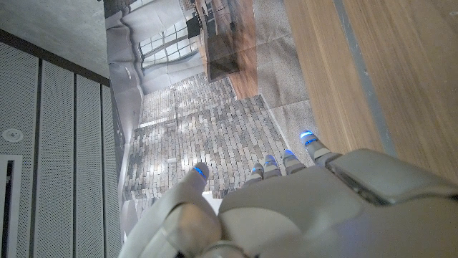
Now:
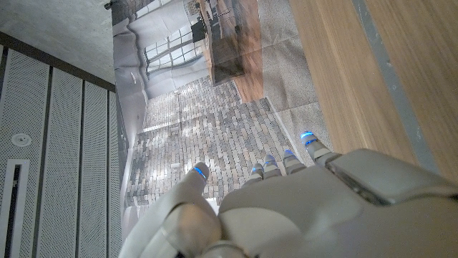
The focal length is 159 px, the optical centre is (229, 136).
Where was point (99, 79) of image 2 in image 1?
[91, 72]
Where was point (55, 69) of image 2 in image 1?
[45, 61]
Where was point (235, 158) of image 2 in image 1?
[230, 153]
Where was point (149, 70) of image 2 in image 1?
[144, 66]
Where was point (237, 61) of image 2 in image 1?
[232, 58]
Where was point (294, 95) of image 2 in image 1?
[287, 93]
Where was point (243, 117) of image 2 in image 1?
[238, 114]
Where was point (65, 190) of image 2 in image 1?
[60, 185]
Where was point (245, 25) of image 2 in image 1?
[240, 22]
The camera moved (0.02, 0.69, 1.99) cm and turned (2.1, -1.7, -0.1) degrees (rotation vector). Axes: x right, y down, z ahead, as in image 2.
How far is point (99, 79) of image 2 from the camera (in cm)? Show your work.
Match in image 1: (91, 72)
Lens distortion: small, but non-square pixels can throw off triangulation
Depth by eye ~ 142.7 cm
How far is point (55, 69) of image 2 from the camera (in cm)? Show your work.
Match in image 1: (45, 61)
Lens distortion: small, but non-square pixels can throw off triangulation
Depth by eye ~ 114.7 cm
